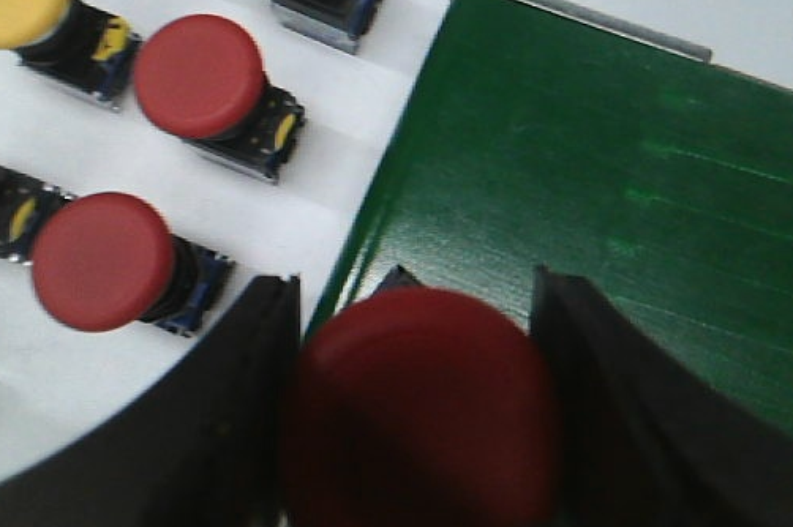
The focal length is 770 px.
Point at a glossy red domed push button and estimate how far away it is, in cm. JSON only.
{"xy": [420, 448], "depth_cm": 9.8}
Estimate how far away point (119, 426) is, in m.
0.077
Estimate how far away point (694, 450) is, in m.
0.072
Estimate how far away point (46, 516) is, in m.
0.062
